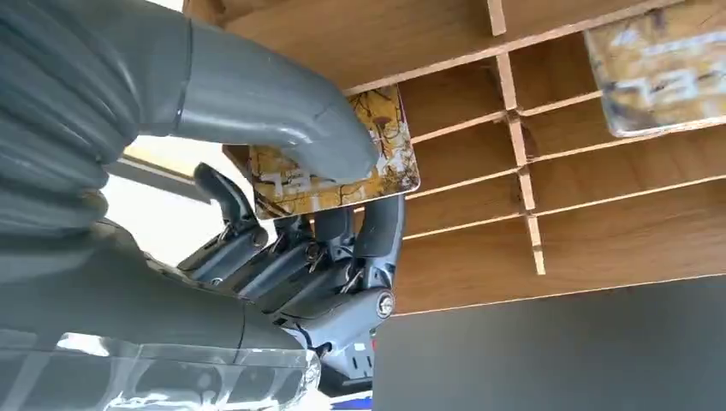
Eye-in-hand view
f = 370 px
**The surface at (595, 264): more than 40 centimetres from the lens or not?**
No

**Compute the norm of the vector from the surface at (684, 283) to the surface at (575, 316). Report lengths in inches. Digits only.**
2.5

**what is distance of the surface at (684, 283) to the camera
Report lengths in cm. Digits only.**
22.6

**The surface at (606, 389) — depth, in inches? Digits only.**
8.8

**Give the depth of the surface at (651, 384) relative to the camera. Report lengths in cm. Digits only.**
21.4

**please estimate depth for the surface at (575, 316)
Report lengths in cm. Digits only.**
25.1

